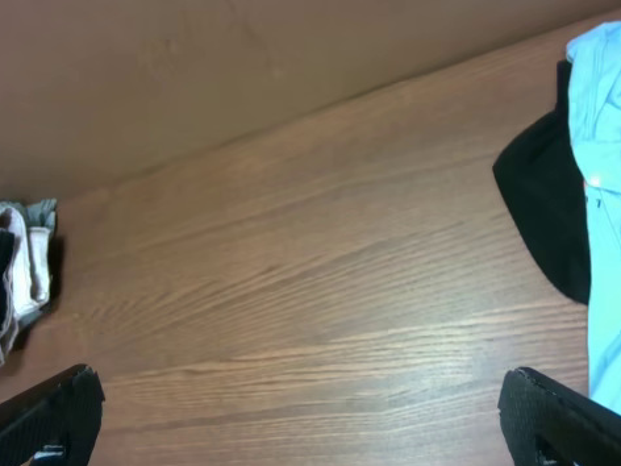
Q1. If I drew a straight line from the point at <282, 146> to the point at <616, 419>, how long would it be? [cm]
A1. Measured point to point, the point at <282, 146> and the point at <616, 419> are 66.7 centimetres apart.

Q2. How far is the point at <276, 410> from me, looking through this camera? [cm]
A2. Along the camera's viewing axis, the point at <276, 410> is 54.1 centimetres out.

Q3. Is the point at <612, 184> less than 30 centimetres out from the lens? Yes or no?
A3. No

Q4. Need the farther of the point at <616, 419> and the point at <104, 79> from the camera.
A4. From the camera's viewpoint, the farther of the point at <616, 419> and the point at <104, 79> is the point at <104, 79>.

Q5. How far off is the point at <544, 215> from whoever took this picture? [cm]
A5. Looking through the camera, the point at <544, 215> is about 51.0 centimetres away.

